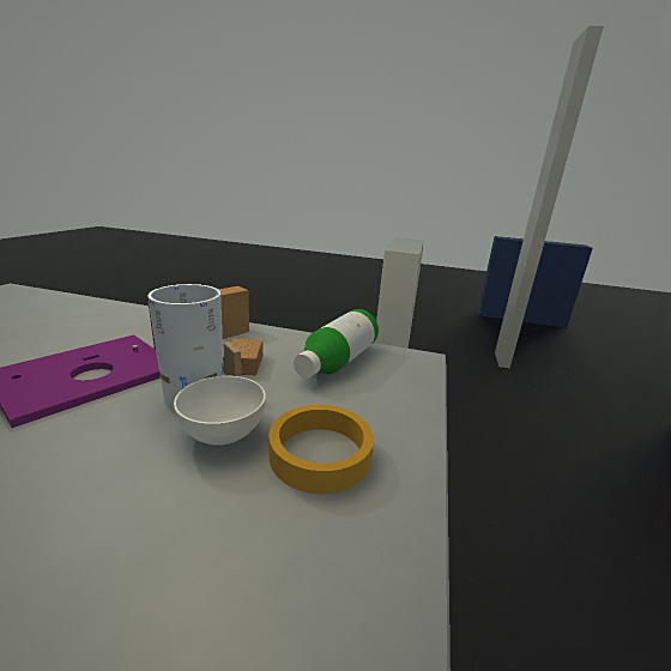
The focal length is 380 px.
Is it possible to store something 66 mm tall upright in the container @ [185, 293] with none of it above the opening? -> yes
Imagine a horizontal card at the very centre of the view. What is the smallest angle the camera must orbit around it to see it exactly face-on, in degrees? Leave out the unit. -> 67
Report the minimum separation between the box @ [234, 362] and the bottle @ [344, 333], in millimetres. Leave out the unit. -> 61
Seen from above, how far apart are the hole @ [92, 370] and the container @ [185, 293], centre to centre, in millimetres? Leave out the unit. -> 131
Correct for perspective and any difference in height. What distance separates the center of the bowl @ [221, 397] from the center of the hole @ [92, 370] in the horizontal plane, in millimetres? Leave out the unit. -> 198
